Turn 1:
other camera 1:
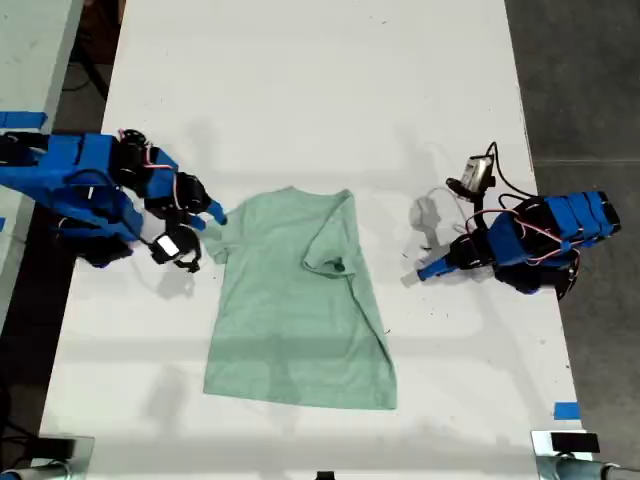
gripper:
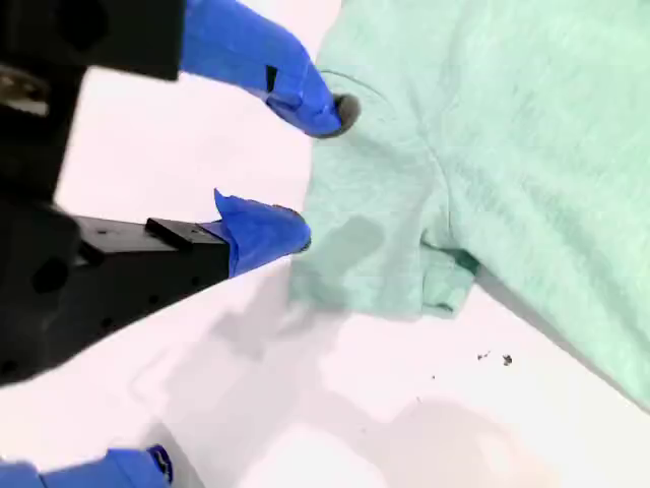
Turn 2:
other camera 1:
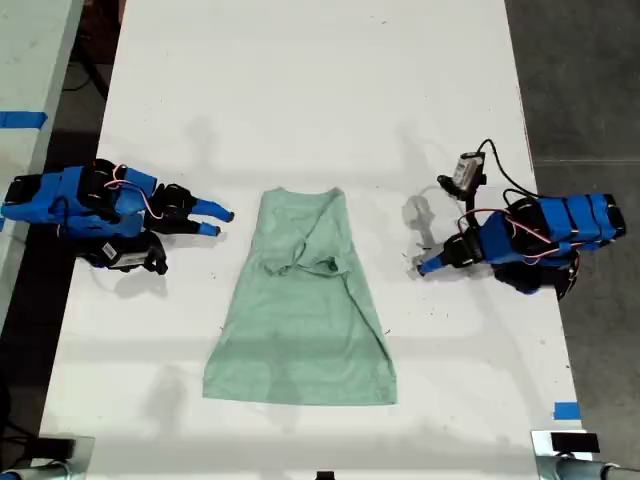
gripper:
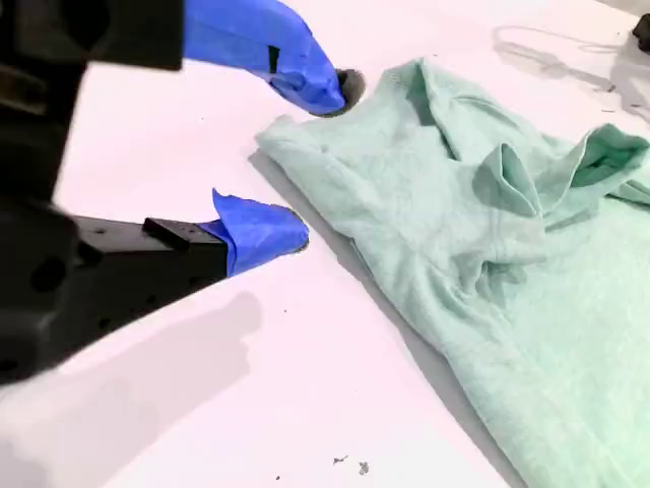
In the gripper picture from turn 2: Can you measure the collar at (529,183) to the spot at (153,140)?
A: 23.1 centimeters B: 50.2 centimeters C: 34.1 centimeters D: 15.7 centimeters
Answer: D
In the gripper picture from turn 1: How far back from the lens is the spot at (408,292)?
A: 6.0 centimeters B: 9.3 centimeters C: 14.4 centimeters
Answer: C
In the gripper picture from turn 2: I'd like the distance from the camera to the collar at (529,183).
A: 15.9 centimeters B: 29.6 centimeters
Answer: A
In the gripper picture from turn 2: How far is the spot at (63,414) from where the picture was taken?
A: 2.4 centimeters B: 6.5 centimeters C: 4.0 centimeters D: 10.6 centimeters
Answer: D
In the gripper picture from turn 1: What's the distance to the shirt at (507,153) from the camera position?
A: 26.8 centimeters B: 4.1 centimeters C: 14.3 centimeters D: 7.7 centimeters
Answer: C
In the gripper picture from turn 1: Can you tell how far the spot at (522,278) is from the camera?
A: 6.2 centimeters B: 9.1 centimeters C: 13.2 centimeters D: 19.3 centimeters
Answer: C
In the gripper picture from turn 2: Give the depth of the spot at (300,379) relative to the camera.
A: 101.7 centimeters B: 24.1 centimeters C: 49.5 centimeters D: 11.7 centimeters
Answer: D
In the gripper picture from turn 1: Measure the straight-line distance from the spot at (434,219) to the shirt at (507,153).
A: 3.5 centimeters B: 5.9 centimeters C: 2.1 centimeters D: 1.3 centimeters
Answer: A
